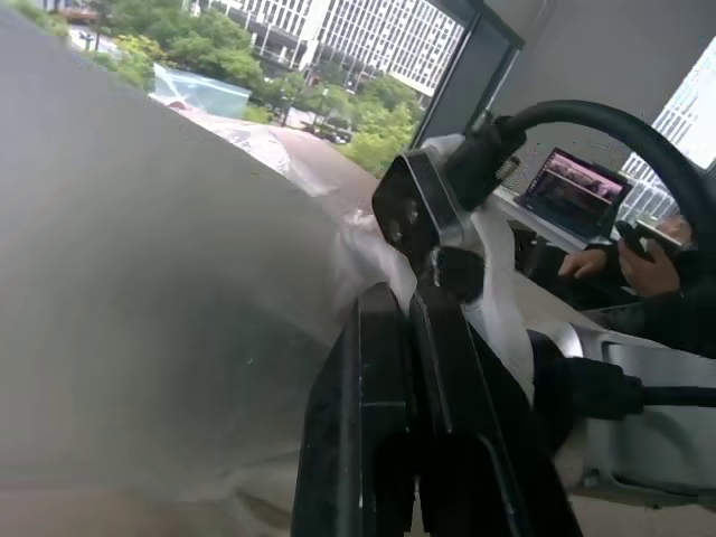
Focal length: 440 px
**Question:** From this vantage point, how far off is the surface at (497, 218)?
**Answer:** ~12.6 centimetres

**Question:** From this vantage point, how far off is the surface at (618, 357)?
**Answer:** ~16.4 centimetres

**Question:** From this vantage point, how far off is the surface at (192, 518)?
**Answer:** ~11.1 centimetres

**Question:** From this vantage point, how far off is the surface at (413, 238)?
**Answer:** ~11.9 centimetres

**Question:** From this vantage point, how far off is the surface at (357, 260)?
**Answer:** ~10.7 centimetres

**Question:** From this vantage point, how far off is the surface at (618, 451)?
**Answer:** ~15.9 centimetres

